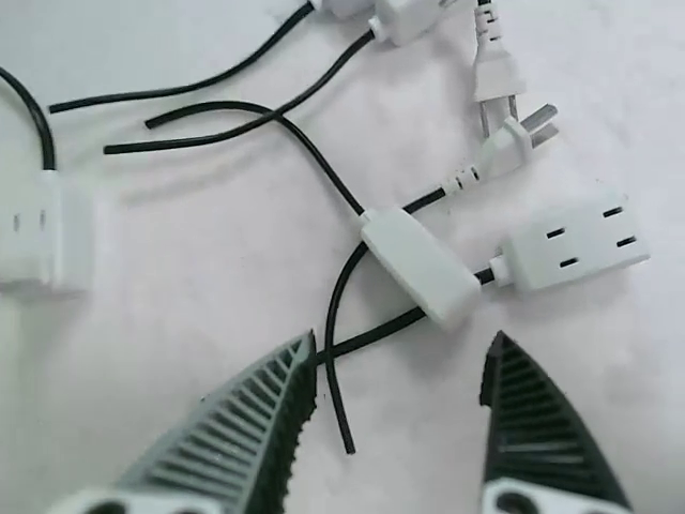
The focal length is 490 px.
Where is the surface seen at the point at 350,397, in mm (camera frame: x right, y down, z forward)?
(7, 57, 188)

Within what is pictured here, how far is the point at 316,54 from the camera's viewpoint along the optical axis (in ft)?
0.665

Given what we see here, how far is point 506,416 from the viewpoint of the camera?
9.9 centimetres

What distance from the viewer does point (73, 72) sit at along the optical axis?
211 millimetres

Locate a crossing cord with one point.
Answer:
(337, 289)

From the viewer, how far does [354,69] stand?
20.1cm

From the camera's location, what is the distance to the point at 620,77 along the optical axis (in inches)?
7.52

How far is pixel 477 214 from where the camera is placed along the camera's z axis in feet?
0.625

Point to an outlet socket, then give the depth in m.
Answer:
[577, 244], 0.184 m

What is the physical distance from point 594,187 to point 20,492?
25.9cm

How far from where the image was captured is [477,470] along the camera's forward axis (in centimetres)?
18.2

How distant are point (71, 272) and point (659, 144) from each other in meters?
0.237

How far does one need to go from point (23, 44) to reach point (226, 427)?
0.687 feet

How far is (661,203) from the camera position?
0.608ft

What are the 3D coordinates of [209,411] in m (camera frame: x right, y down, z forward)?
(-0.025, 0.033, 0.101)

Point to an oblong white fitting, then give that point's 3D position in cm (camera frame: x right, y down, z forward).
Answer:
(420,263), at (3.4, 0.5, 18.6)

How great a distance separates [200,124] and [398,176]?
0.086 meters
